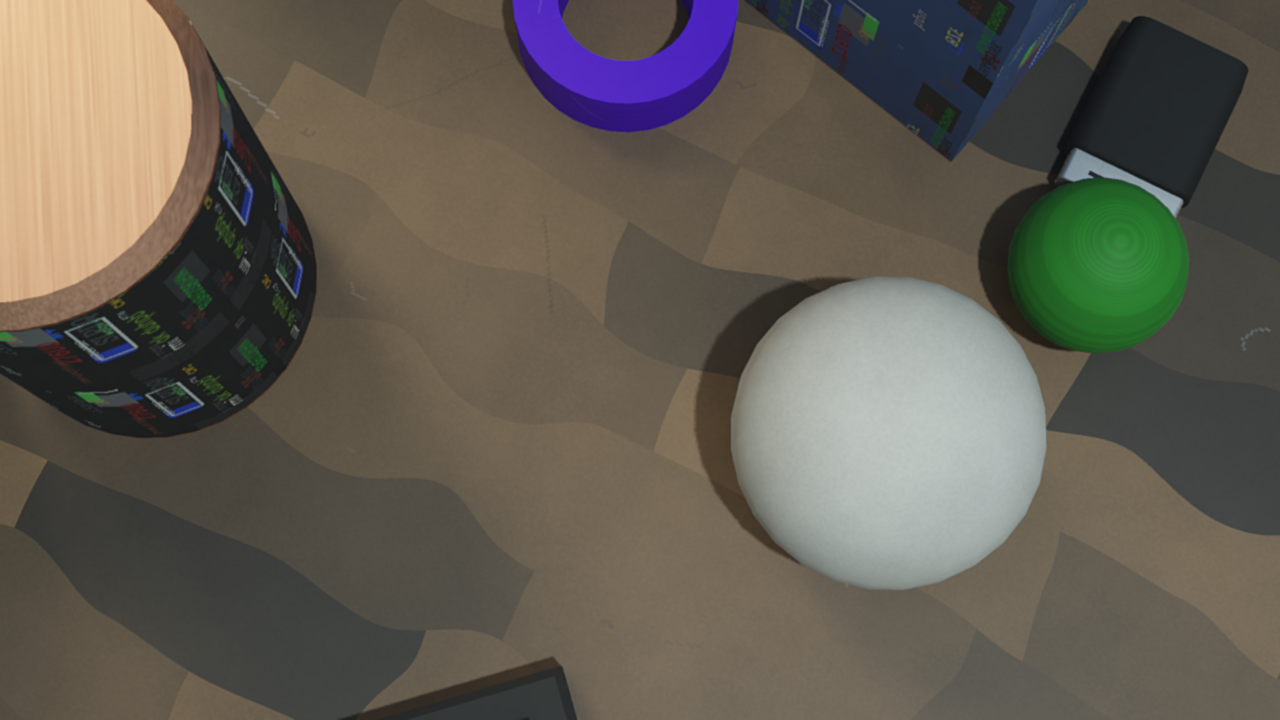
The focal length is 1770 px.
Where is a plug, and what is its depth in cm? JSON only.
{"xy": [1155, 113], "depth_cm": 41.8}
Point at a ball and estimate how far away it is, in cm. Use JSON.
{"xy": [888, 433], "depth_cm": 34.4}
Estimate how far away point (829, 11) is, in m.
0.41
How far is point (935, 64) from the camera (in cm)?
39.0
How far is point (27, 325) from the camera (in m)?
0.31
